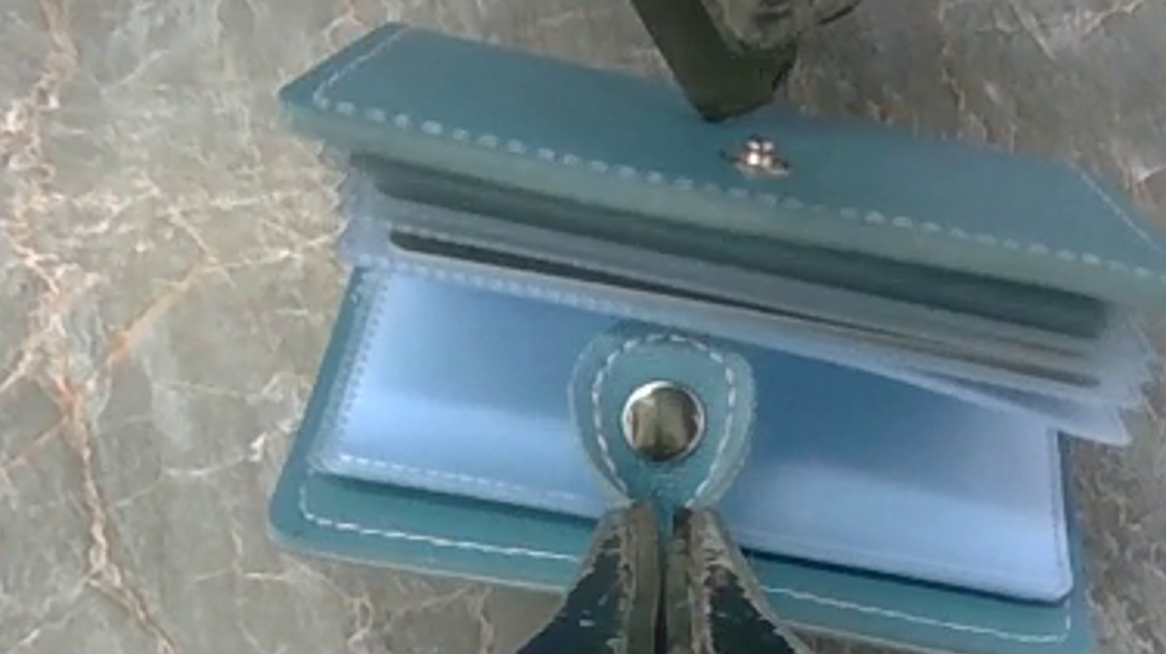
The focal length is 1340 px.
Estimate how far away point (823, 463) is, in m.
0.156
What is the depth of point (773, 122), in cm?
18.0
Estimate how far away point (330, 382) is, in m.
0.166
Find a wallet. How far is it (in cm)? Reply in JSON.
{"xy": [779, 317], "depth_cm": 14.4}
